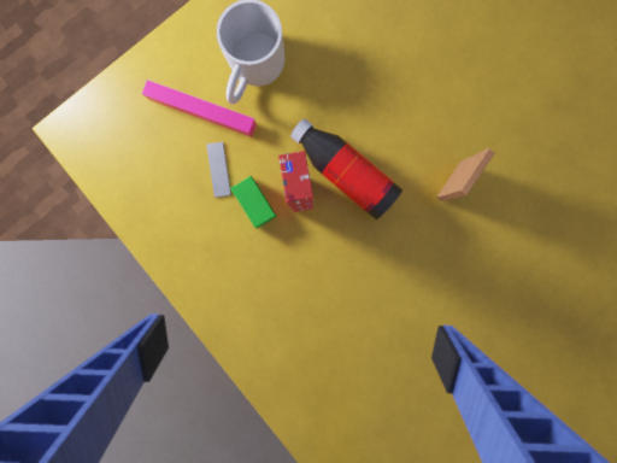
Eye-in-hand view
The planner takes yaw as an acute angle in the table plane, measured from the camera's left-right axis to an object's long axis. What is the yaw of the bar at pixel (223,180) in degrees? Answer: 82 deg
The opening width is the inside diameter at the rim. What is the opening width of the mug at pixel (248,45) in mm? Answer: 72 mm
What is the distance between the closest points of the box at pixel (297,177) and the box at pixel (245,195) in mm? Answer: 25 mm
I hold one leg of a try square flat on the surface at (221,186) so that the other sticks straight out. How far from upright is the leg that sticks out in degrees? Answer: 0 deg
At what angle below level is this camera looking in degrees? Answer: 89 deg
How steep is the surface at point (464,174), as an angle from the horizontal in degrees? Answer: 89 deg
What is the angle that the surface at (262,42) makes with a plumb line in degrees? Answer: 90 deg
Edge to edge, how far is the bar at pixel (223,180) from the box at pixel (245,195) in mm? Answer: 6 mm
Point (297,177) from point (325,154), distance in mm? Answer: 114 mm
